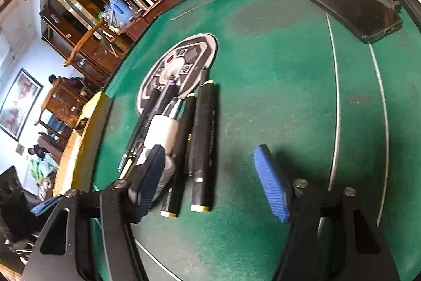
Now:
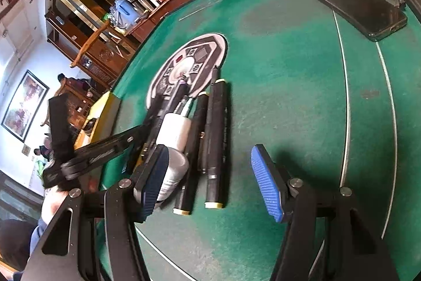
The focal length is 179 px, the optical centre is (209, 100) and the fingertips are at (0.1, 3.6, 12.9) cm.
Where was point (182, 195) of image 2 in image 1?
[168, 197]
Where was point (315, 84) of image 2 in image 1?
[304, 87]
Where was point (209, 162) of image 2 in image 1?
[195, 165]
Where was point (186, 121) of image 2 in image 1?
[173, 122]
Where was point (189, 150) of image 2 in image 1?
[176, 152]
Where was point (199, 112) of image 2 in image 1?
[187, 114]
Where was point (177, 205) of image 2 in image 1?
[164, 207]
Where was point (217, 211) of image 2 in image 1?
[203, 214]
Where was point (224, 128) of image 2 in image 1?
[212, 131]
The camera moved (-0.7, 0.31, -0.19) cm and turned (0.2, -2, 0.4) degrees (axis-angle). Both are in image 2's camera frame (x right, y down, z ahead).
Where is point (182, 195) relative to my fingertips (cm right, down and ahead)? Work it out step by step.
Match in image 1: (168, 197)
Lens distortion: too large to triangulate
Depth ≈ 15.6 cm
Right of the camera ≈ -2.7 cm
Down from the camera ≈ 9.3 cm
From the fingertips = (right, down, depth) - fingertips = (-2.7, 9.3, 15.6) - (0.1, 3.6, 12.9) = (-2.8, 5.7, 2.7) cm
Between the fingers? no
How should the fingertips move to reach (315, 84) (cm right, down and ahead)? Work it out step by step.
Match in image 1: (304, 87)
Lens distortion: too large to triangulate
Depth ≈ 14.9 cm
Right of the camera ≈ 10.1 cm
Down from the camera ≈ -1.6 cm
From the fingertips = (right, down, depth) - fingertips = (10.1, -1.6, 14.9) - (0.1, 3.6, 12.9) = (10.0, -5.2, 2.0) cm
Between the fingers? no
